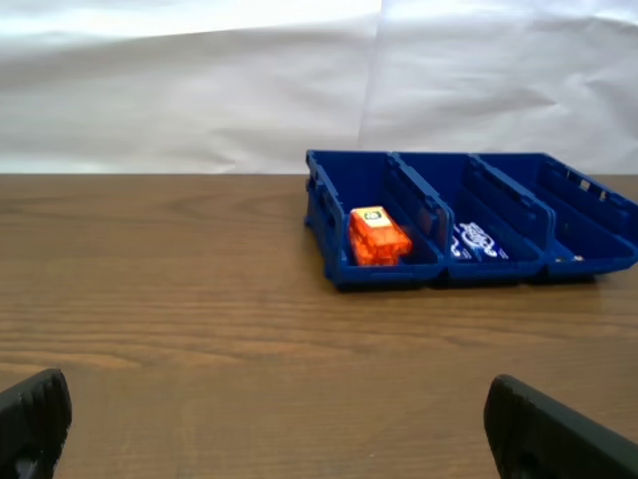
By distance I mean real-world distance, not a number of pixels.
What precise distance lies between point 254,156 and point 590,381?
17.64 inches

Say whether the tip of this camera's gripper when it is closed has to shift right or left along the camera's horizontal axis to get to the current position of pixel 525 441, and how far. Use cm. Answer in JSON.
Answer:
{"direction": "right", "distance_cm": 4.7}

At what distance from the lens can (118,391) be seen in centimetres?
27.9

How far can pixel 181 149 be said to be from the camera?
1.880ft

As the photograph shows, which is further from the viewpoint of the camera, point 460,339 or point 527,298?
point 527,298

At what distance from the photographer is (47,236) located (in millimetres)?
424

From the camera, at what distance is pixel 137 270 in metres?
0.394

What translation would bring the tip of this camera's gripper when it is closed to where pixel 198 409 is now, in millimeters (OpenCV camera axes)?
(-69, 76, 181)

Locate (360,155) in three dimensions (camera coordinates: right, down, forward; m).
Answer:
(0.045, -0.095, 0.493)

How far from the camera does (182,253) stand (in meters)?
0.427

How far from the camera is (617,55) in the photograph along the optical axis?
63.9 centimetres

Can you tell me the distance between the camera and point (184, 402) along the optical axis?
0.917 feet

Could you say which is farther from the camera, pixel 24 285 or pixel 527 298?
pixel 527 298

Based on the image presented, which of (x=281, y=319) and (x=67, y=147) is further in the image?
(x=67, y=147)

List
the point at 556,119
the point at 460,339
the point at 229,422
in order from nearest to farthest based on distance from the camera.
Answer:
the point at 229,422, the point at 460,339, the point at 556,119

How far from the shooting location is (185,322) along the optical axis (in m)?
0.343

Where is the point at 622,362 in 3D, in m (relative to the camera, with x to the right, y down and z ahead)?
(0.240, 0.098, 0.370)

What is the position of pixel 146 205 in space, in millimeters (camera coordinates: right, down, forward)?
(-210, -41, 505)

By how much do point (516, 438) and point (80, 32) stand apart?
1.894 feet

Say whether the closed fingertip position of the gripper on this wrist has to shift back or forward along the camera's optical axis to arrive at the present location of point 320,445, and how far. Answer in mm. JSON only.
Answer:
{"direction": "forward", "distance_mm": 172}

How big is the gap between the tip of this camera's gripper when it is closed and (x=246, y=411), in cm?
20.4

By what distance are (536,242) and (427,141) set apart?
26.7 centimetres

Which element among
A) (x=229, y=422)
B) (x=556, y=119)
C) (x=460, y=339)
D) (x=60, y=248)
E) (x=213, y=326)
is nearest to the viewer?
(x=229, y=422)

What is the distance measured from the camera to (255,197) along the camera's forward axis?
55.3cm

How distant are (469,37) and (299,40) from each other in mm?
221

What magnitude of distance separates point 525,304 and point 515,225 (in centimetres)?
7.8

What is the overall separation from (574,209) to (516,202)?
99 mm
